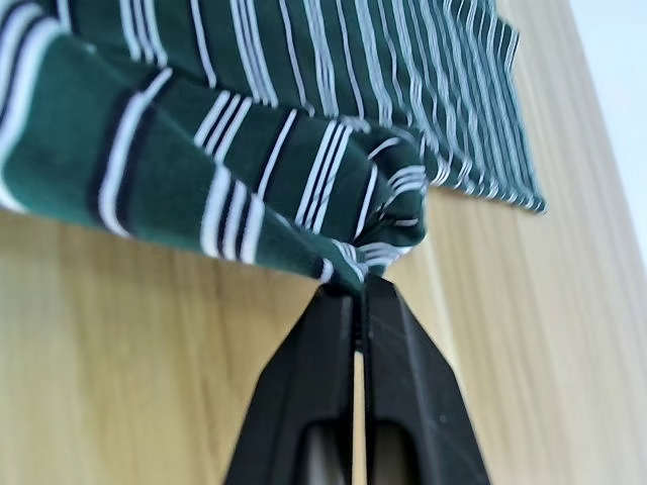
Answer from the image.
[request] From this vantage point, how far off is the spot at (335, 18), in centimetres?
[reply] It's about 16.9 cm away.
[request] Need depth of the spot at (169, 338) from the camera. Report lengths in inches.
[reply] 3.8 in or so.
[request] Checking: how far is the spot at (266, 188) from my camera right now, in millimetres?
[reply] The spot at (266, 188) sits about 116 mm away.
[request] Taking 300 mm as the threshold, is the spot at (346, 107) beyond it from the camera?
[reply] no
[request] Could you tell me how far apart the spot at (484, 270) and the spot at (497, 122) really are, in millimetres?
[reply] About 161 mm apart.
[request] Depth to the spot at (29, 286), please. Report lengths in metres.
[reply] The spot at (29, 286) sits about 0.078 m away.
